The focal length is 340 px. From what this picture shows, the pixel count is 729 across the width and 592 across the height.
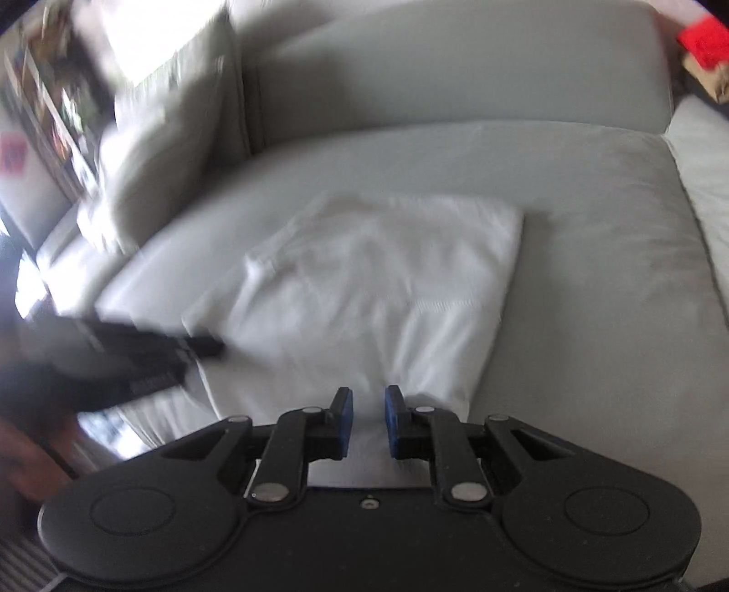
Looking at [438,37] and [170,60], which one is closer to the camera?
[438,37]

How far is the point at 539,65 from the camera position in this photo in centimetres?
39.0

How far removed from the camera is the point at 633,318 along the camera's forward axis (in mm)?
165

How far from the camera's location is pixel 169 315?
0.320m

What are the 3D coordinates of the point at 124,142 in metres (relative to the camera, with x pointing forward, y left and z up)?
(0.736, 0.764, 0.537)

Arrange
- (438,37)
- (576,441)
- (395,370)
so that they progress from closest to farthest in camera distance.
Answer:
(576,441)
(395,370)
(438,37)

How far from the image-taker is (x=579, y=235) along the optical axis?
23.3 cm

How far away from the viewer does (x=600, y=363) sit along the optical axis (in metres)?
0.153

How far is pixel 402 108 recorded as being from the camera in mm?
554

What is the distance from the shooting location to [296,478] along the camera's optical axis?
6.1 cm

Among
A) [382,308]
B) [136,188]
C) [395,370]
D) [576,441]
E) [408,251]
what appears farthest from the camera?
[136,188]

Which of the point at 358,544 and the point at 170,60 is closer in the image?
the point at 358,544

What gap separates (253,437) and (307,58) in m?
0.807

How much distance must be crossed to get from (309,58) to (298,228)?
0.589 meters

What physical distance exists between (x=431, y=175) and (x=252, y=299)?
10.03 inches

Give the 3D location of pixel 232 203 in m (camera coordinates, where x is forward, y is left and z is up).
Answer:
(0.506, 0.231, 0.186)

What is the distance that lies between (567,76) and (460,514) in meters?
0.608

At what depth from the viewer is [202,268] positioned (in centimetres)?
37.0

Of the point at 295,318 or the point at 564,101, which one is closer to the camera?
the point at 295,318

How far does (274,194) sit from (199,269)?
0.565 feet

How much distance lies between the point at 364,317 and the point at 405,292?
0.029 meters

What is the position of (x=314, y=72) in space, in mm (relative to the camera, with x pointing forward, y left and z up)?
(604, 128, 542)

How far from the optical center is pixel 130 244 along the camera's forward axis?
1.921 feet
